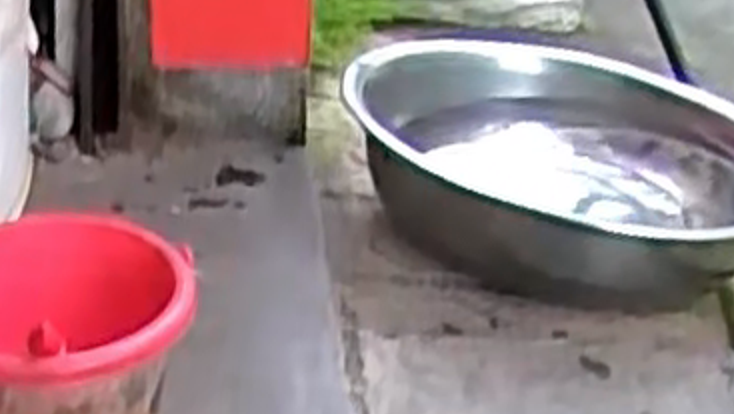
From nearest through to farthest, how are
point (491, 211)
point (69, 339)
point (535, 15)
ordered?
point (69, 339), point (491, 211), point (535, 15)

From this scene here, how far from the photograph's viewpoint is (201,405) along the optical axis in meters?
0.83

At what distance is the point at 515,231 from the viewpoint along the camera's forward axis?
0.98 meters

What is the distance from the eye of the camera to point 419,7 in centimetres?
182.9

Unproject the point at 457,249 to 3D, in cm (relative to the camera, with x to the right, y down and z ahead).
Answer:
(6.6, 3.1, 103.0)

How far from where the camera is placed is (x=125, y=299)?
702 mm

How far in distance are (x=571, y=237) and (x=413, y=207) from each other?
123 millimetres

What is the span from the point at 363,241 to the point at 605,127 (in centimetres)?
25.5

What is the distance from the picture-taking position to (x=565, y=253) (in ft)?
3.21

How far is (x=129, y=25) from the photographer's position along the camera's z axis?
3.632ft

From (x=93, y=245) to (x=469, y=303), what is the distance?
1.203 ft

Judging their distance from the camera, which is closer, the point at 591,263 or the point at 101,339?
the point at 101,339

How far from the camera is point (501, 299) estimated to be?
103.4 centimetres

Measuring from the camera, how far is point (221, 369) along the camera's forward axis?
86.4 centimetres

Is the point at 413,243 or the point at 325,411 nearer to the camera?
the point at 325,411

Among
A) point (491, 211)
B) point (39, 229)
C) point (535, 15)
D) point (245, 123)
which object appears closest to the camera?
point (39, 229)

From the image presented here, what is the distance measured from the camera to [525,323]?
99.3cm

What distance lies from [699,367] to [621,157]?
262 mm

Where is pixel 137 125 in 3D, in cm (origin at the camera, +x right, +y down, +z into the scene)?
(-19.3, -6.9, 114.1)

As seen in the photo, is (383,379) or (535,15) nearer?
(383,379)

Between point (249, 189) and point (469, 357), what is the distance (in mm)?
258

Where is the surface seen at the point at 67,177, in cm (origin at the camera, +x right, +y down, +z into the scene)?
(-24.6, -2.4, 111.5)

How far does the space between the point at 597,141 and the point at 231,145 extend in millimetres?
311
